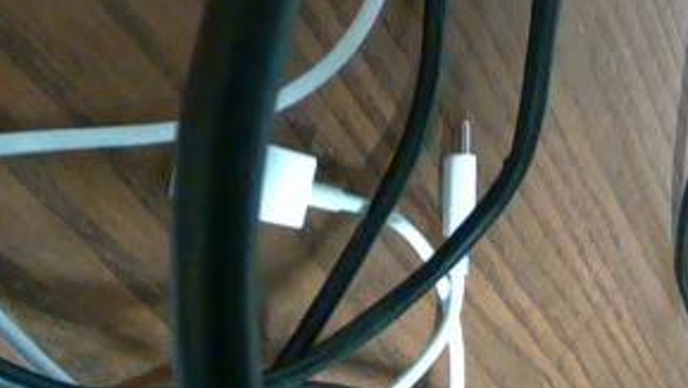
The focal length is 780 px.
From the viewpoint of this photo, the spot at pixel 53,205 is 0.12 m away.
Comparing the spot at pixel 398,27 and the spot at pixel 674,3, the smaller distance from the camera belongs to the spot at pixel 398,27.
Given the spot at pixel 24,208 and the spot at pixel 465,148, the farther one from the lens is the spot at pixel 465,148.
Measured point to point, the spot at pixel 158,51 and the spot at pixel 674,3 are 0.14 m apart.
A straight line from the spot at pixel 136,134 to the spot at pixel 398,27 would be 0.06 m long.
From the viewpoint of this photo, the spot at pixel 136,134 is 0.13 m away.
